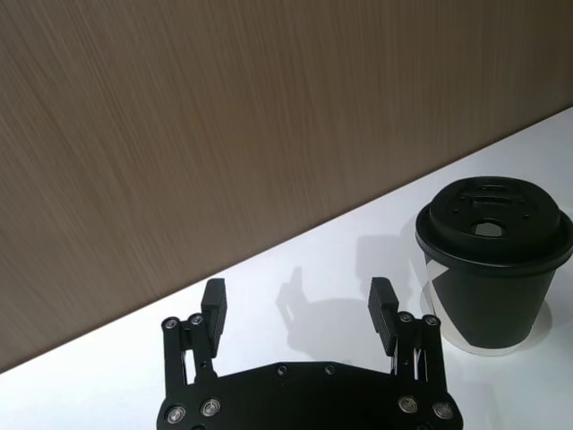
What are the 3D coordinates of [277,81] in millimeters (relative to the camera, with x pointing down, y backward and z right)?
(-133, -347, -8)

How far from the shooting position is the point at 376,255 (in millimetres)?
367

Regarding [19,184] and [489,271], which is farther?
[19,184]

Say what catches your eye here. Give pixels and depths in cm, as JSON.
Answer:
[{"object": "cup", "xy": [491, 287], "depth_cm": 20.3}]

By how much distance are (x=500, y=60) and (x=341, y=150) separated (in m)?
0.280

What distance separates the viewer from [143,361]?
0.309 m

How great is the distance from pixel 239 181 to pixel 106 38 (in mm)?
169

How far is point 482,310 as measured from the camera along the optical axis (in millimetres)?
219

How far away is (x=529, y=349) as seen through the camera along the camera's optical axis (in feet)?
0.798

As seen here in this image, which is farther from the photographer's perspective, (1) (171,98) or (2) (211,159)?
(2) (211,159)

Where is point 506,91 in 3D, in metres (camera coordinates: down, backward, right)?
(-0.186, -0.518, 0.328)

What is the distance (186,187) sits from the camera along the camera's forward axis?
347 millimetres

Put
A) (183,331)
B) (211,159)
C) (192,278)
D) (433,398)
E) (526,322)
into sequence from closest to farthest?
(433,398) < (183,331) < (526,322) < (211,159) < (192,278)

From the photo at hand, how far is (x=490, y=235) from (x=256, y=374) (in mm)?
159

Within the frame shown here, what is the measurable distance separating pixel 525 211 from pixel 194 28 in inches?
11.13

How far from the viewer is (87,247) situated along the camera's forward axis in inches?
12.79

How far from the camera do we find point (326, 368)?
11.7 cm

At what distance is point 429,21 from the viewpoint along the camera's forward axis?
1.323 feet
